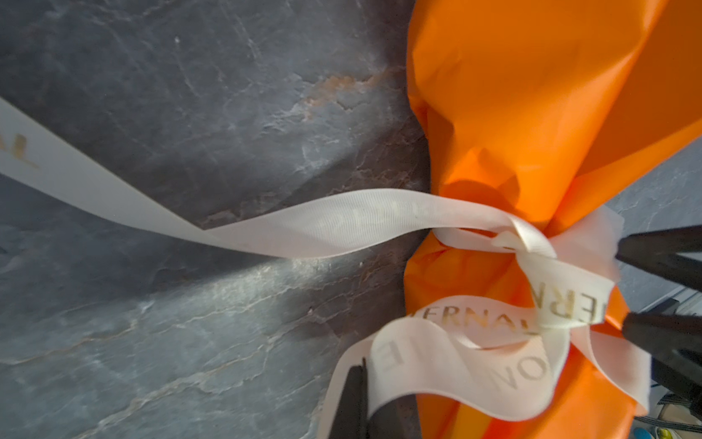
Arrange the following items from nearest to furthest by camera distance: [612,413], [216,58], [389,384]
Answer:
[389,384]
[216,58]
[612,413]

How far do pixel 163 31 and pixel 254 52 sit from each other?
0.089 feet

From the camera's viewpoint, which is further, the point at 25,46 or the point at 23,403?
the point at 23,403

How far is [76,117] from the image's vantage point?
90 mm

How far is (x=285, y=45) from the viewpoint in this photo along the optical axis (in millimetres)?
107

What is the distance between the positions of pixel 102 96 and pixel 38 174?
0.029 metres

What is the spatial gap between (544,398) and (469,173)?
72 mm

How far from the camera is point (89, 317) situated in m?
0.107

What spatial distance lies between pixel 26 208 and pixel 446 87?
0.138m

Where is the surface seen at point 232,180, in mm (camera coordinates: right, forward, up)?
(-46, 113, 14)

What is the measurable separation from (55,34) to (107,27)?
0.013 metres

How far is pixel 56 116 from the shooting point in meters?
0.088

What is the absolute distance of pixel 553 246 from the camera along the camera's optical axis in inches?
4.34

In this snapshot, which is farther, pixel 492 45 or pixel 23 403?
pixel 23 403

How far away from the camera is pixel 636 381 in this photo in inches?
4.38

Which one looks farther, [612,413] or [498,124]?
[612,413]

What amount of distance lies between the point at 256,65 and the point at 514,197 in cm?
10.3

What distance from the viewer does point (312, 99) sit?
0.116 meters

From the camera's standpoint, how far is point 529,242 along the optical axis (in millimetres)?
100

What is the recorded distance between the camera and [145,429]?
12.8cm

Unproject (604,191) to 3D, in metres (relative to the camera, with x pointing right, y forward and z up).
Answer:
(0.089, 0.097, 0.009)

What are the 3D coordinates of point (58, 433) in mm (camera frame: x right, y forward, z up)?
(-113, 114, -78)

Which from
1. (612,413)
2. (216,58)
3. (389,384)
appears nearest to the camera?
(389,384)
